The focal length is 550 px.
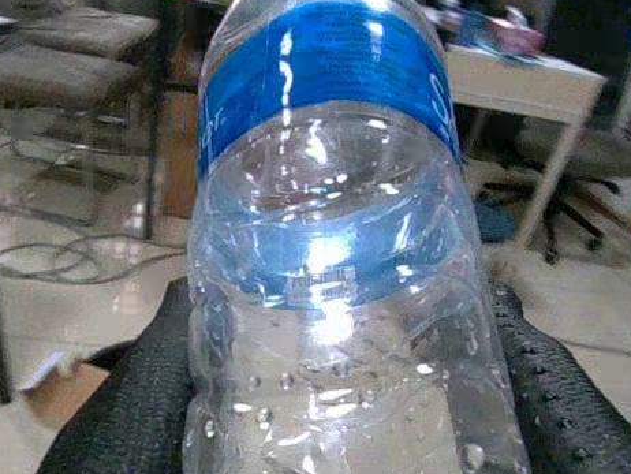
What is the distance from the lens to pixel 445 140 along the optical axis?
88mm

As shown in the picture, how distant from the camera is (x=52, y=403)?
2.545ft

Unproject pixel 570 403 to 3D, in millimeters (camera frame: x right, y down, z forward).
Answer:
(30, 20, 66)

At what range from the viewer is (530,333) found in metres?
0.077

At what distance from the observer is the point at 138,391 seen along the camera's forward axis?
0.210ft

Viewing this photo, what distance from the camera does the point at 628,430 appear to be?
0.209 ft

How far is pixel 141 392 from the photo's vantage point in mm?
64

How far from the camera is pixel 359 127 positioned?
82 mm

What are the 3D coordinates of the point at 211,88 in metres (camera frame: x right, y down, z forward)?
(-0.018, -0.025, 0.095)

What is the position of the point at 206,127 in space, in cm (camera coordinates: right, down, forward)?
(-1.8, -1.8, 9.2)

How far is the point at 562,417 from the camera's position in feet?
0.212

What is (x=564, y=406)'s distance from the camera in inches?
2.58
